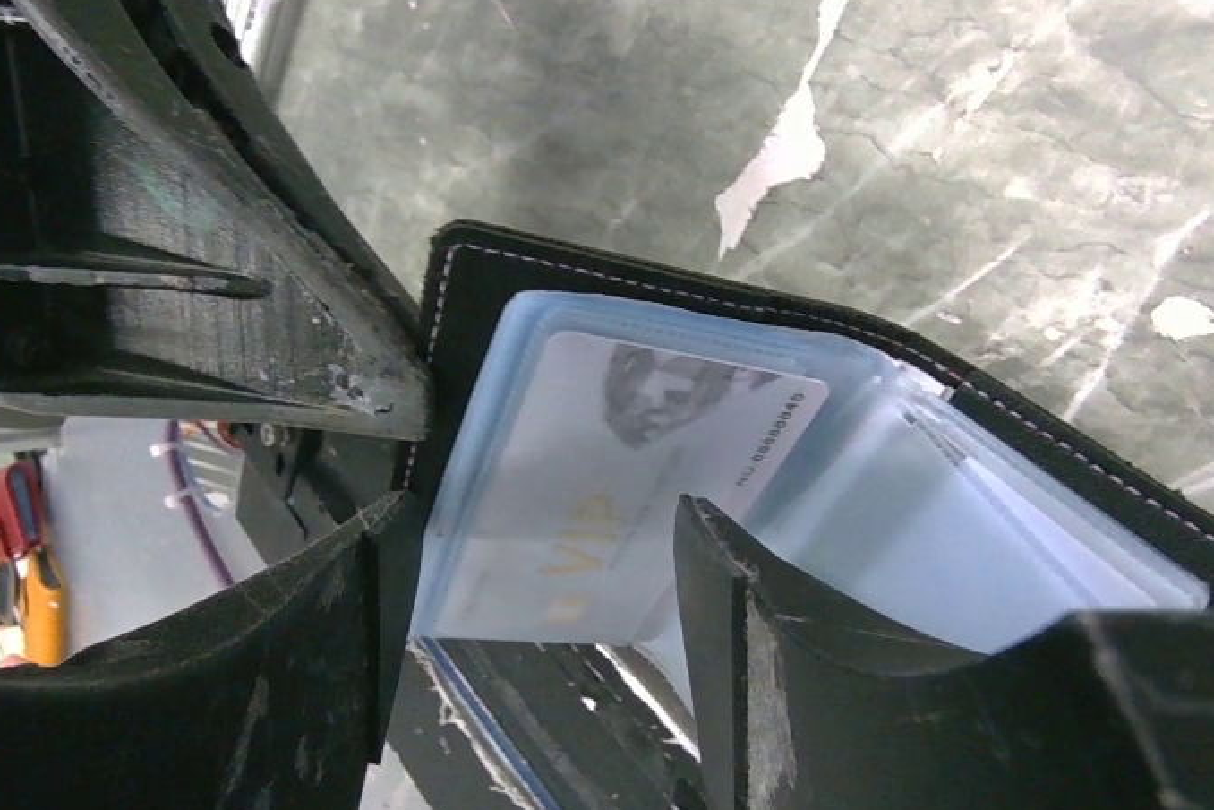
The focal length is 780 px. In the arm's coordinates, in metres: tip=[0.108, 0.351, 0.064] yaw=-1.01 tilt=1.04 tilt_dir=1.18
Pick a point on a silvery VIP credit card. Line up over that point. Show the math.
Silvery VIP credit card: pixel (649, 423)
Going straight down, the gripper lands at: (556, 511)
Gap right in the image ≈ 0.017 m
Gap up in the image ≈ 0.018 m
Image right, in the arm's axes = (cos(yaw), sin(yaw)) = (cos(-1.01), sin(-1.01)) = (0.532, -0.847)
Image up, in the arm's axes = (-sin(yaw), cos(yaw)) = (0.847, 0.532)
Move = gap right * image right + gap up * image up = 0.017 * (0.532, -0.847) + 0.018 * (0.847, 0.532) = (0.024, -0.005) m
New position = tip + move = (0.108, 0.351) + (0.024, -0.005) = (0.132, 0.346) m
Length of the move = sqrt(0.024^2 + (-0.005)^2) = 0.025 m
Lined up already (within 0.02 m)? 0.025 >= 0.02, so no
